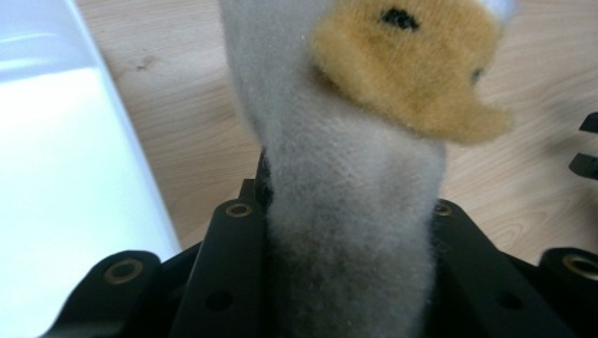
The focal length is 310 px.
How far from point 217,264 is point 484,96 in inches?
13.35

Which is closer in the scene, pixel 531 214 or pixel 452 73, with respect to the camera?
pixel 452 73

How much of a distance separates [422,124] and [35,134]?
0.228 m

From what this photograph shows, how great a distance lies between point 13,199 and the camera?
18.5 cm

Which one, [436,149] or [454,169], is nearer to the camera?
[436,149]

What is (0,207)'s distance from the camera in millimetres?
183

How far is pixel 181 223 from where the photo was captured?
216 mm

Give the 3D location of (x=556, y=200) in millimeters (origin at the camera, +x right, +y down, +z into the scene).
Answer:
(291, 36, 343)

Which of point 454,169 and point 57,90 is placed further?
point 454,169

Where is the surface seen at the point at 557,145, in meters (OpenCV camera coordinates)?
(0.297, -0.027, 0.348)

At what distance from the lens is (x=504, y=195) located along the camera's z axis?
0.318 m

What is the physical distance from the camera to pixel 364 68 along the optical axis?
0.061 m

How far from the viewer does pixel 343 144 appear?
0.063m

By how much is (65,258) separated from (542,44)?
19.39 inches

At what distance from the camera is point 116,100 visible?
0.205 metres

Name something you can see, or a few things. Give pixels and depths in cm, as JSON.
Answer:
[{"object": "toy", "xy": [351, 176], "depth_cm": 6.2}]

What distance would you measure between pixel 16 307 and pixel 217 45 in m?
0.212

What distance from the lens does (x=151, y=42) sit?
0.704 ft
